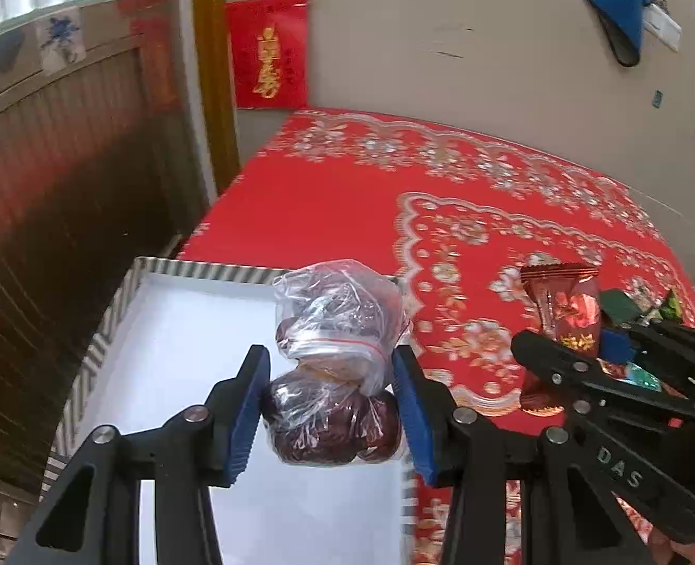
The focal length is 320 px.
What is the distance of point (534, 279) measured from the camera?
0.509ft

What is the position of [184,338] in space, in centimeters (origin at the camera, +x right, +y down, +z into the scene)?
(-12.8, 4.5, 23.0)

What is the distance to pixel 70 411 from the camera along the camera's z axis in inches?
5.58

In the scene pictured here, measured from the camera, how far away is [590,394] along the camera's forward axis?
3.62 inches

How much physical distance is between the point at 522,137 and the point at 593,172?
21.1 cm

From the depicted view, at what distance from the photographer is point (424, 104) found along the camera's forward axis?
0.583 meters

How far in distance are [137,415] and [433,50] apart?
71.0cm

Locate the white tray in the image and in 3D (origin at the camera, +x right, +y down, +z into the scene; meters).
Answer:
(174, 346), at (-0.134, 0.051, 0.223)

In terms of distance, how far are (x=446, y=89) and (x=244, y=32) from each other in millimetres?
437

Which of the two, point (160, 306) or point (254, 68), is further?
point (254, 68)

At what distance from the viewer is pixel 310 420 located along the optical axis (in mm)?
94

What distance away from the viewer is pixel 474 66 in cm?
50.3

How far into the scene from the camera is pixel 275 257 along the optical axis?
30.2 centimetres

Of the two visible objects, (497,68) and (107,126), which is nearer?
(107,126)

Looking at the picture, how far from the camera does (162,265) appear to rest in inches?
9.37

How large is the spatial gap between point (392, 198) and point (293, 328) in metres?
0.313

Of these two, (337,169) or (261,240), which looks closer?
(261,240)

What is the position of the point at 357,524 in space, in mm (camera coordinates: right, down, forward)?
(8, 147, 155)
